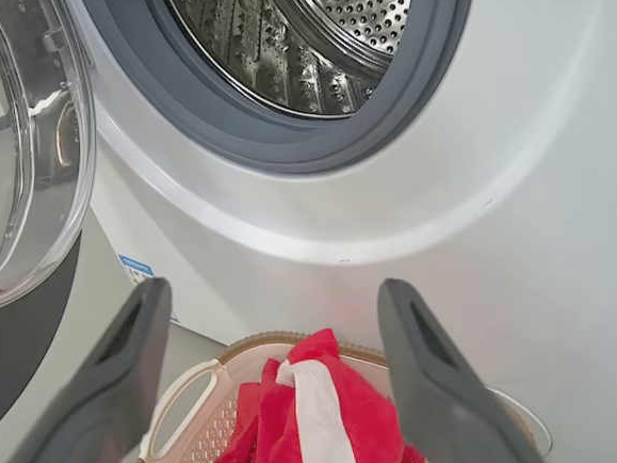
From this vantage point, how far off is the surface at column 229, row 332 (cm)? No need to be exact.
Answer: about 61 cm
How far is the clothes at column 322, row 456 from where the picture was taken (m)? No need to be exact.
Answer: about 0.34 m
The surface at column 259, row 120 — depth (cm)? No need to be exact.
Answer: about 45 cm
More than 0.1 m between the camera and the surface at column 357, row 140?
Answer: yes
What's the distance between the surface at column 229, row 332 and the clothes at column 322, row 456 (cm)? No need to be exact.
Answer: about 29 cm
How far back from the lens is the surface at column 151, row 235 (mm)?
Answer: about 564 mm
